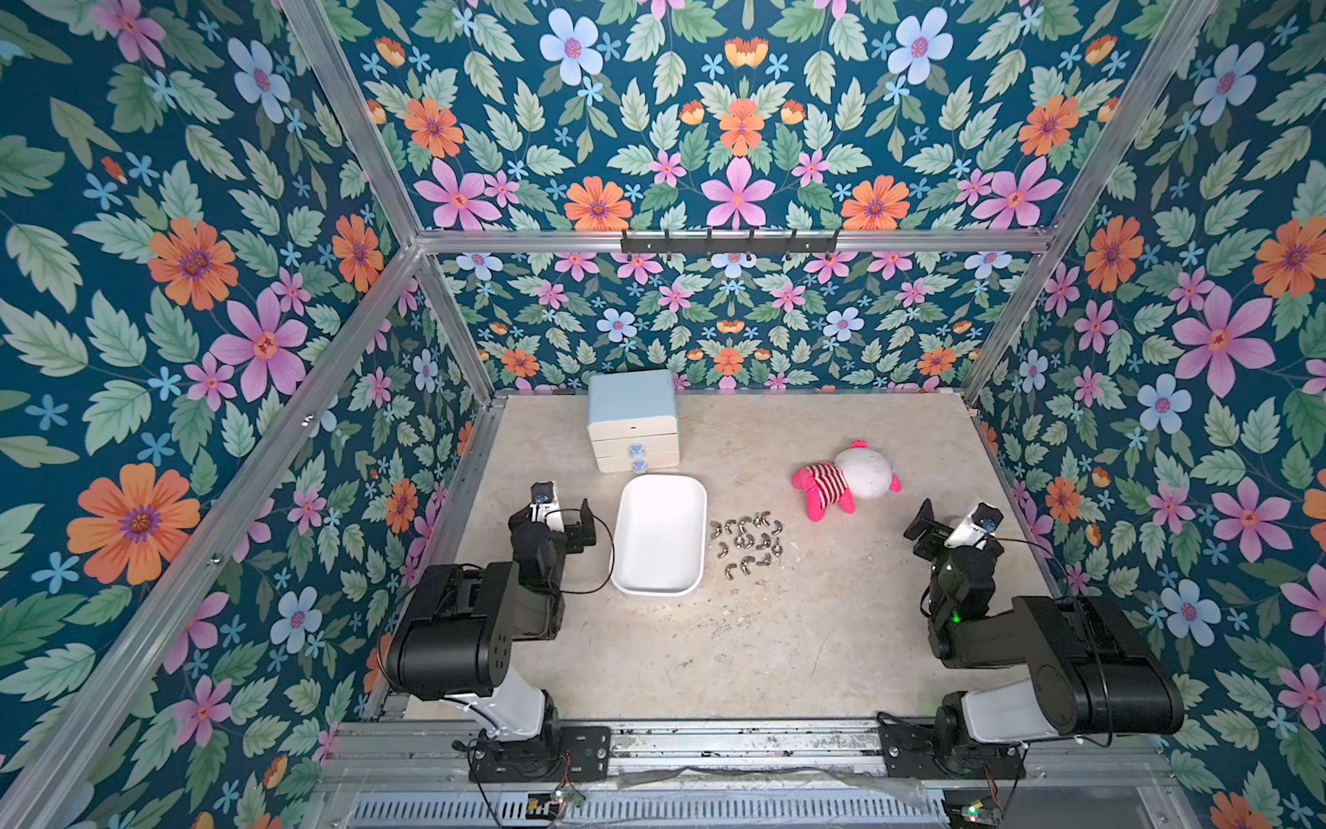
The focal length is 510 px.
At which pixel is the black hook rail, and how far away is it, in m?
(667, 244), 0.955 m
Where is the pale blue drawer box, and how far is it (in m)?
(632, 421), 0.991 m
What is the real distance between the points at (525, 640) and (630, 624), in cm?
23.3
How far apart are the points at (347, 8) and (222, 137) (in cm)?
26.9
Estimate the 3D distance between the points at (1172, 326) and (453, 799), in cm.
124.1
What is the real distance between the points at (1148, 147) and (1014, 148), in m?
0.179
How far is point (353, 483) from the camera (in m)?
0.834
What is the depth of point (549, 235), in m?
0.955
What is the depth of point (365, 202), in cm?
84.3
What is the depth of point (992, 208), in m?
0.915
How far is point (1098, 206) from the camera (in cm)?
87.1
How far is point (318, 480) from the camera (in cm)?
75.1
